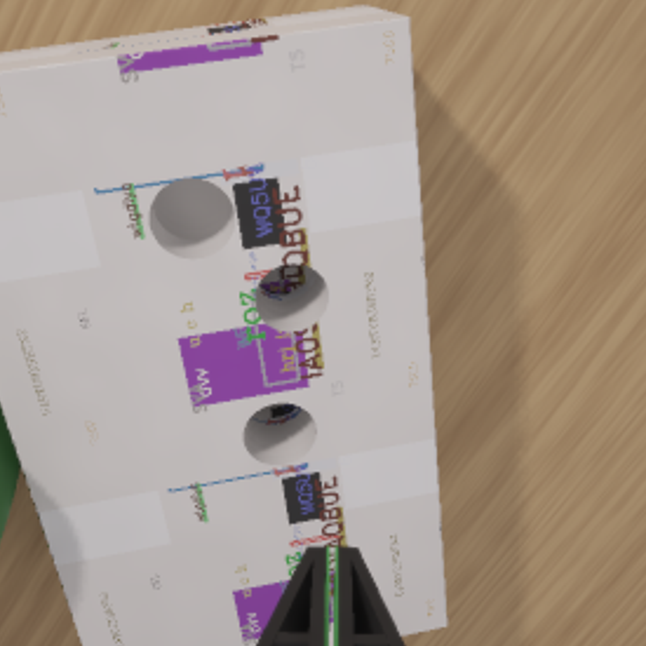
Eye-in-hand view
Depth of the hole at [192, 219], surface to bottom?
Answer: 15 mm
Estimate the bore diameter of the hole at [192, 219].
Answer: 23 mm
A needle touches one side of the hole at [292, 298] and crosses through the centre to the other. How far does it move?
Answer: 21 mm
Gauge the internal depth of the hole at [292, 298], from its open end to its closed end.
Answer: 29 mm
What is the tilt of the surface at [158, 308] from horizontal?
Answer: 0°
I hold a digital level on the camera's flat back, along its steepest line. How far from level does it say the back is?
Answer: 28°
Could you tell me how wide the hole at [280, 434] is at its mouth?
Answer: 23 mm
